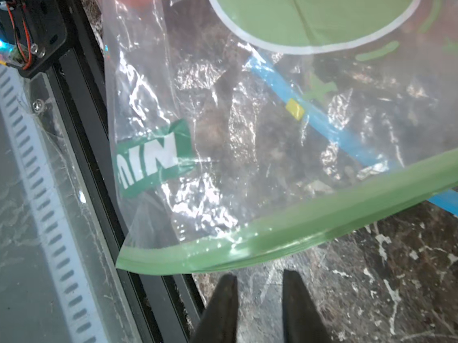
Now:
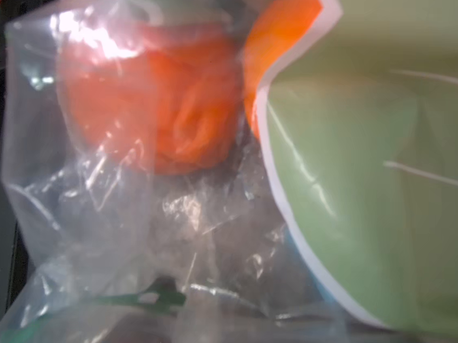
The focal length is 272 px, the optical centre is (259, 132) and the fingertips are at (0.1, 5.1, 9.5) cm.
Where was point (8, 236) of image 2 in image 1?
[106, 147]
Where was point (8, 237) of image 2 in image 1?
[107, 148]
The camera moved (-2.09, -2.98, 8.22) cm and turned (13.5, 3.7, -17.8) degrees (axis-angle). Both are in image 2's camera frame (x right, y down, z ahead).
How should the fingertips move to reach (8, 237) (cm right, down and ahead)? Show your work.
In image 1: (107, 148)
Lens distortion: small, but non-square pixels can throw off triangulation
Estimated depth: about 15.0 cm
Right of the camera: about -13.9 cm
Down from the camera: about 5.4 cm
Offset = (right, down, depth) - fingertips = (-13.9, 5.4, 15.0) - (0.1, 5.1, 9.5) = (-14.0, 0.3, 5.5) cm
Between the fingers? no
